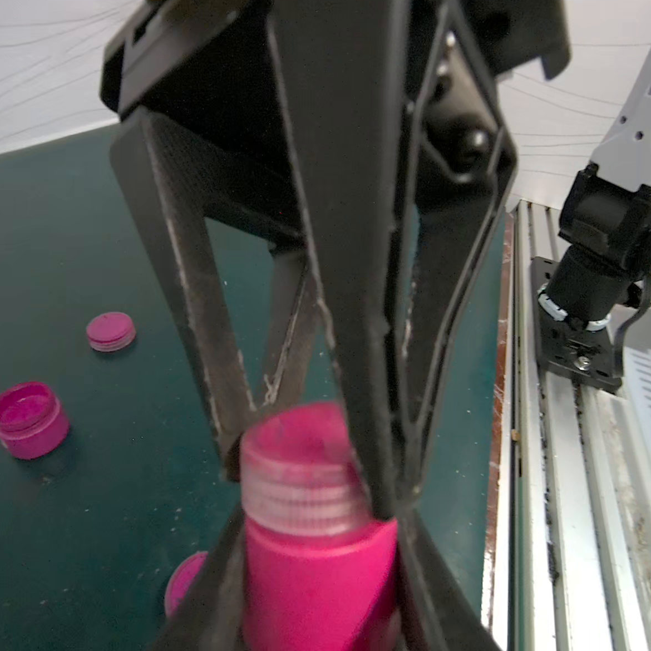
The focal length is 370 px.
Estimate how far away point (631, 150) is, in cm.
29.2
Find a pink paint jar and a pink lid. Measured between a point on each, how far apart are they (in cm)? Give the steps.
Pink paint jar: pixel (320, 552), depth ≈ 6.8 cm
Pink lid: pixel (301, 487), depth ≈ 7.0 cm
Gap in the image plane ≈ 1.1 cm
Depth gap = 7.0 - 6.8 = 0.2 cm
Straight-line distance = sqrt(gap in the image plane^2 + depth gap^2) = sqrt(1.1^2 + 0.2^2) = 1.1 cm
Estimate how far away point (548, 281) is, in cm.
44.5
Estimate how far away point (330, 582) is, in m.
0.068
